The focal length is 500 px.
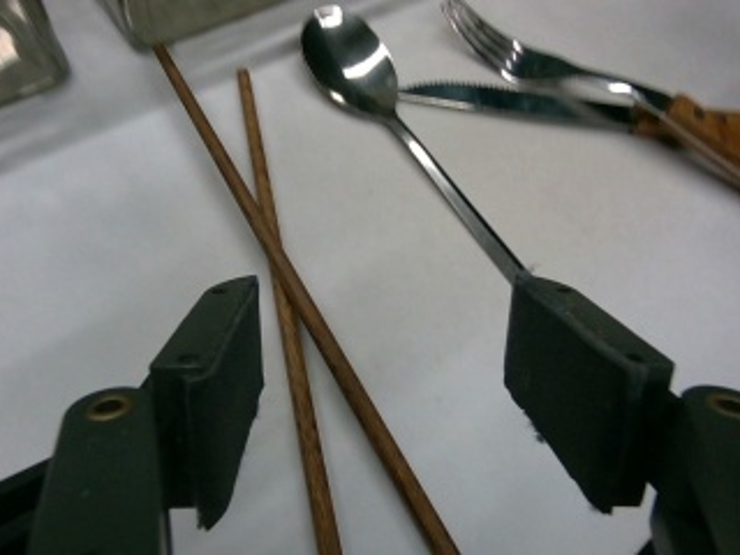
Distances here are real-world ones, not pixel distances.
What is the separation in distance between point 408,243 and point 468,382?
53 millimetres

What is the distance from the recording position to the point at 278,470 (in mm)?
144

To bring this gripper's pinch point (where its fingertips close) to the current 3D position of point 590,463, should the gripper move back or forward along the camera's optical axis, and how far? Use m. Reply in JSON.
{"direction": "back", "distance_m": 0.036}

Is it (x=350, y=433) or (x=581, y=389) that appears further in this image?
(x=350, y=433)

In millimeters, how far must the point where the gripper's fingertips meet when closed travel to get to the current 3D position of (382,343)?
54

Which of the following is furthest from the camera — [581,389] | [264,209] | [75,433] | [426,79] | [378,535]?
[426,79]

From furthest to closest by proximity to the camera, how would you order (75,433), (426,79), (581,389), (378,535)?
(426,79), (378,535), (581,389), (75,433)

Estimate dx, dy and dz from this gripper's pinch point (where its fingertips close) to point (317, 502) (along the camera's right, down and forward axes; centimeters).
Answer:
(-1.9, 5.6, 2.7)

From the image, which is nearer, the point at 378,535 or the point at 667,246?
the point at 378,535

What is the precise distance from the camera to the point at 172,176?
176 mm

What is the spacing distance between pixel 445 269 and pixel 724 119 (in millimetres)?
150

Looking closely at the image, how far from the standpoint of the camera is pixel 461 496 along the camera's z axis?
151 millimetres

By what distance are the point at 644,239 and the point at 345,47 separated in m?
0.143

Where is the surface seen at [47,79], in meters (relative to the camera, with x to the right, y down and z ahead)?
(-0.117, -0.072, 0.175)

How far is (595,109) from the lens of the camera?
22.5 cm

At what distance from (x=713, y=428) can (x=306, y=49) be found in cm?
19.4

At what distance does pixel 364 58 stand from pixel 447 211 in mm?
74

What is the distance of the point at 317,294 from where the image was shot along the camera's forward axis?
0.553ft

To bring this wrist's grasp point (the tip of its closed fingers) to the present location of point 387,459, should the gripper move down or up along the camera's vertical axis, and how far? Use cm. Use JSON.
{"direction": "down", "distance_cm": 4.7}

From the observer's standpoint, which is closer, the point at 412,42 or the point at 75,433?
the point at 75,433

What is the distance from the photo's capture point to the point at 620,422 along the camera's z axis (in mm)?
71

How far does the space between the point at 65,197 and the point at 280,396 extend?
100mm

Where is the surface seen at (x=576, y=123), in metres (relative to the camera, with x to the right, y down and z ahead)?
(0.090, -0.067, 0.224)

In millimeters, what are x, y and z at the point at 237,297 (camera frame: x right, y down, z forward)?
(-24, 4, 91)

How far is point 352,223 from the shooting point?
0.600 ft

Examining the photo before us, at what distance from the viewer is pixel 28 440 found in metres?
0.134

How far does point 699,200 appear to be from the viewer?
0.220m
